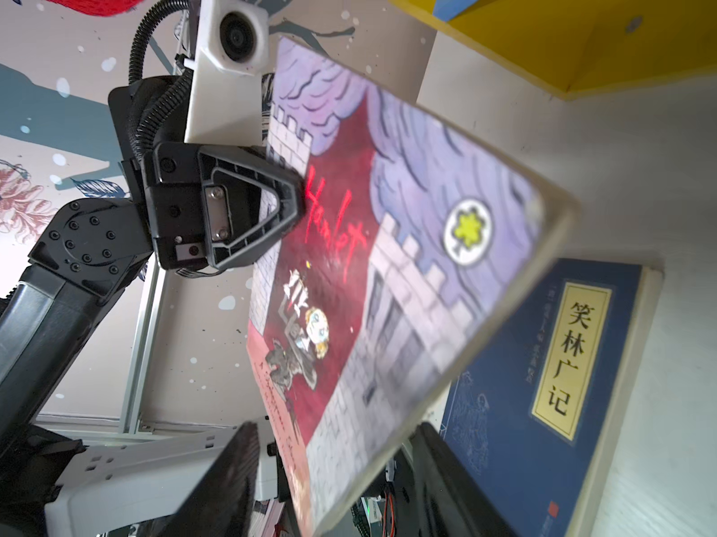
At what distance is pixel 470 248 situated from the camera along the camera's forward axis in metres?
0.069

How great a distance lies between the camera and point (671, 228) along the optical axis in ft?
0.626

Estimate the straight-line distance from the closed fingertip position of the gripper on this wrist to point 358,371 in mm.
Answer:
22

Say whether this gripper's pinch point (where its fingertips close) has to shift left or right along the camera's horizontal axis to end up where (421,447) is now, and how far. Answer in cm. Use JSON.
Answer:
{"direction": "right", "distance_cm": 2.6}

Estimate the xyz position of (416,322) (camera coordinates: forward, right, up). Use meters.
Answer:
(0.084, 0.015, -0.014)

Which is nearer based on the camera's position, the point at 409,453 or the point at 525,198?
the point at 525,198

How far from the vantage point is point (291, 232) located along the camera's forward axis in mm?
141

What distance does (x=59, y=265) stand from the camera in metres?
0.203

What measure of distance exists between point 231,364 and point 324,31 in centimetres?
62.4

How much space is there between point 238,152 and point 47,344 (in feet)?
0.705

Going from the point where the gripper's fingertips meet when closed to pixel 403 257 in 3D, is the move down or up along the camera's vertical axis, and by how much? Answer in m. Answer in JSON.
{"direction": "up", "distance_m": 0.052}

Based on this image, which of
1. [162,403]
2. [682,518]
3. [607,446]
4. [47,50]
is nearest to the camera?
[682,518]

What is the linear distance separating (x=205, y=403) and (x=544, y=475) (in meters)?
0.630

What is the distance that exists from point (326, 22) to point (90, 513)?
26.95 inches

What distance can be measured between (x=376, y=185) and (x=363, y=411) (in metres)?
0.074

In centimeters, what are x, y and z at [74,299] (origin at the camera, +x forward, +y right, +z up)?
(21.1, -21.4, -2.2)

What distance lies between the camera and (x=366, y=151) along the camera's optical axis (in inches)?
3.65

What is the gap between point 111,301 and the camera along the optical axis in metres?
0.230

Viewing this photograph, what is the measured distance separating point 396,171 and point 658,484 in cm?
21.8

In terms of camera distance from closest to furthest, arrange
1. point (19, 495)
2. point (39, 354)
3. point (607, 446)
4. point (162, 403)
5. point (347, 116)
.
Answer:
point (347, 116) → point (607, 446) → point (39, 354) → point (19, 495) → point (162, 403)

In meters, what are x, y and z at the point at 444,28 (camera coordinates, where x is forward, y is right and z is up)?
(0.217, 0.060, 0.159)

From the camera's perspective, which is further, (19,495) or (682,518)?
(19,495)

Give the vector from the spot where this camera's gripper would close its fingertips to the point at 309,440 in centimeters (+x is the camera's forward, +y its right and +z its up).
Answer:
(5.7, -1.7, -3.2)

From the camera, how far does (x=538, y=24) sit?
0.232 m

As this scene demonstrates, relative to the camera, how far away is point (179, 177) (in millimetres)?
158

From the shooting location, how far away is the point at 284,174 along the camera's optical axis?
0.423ft
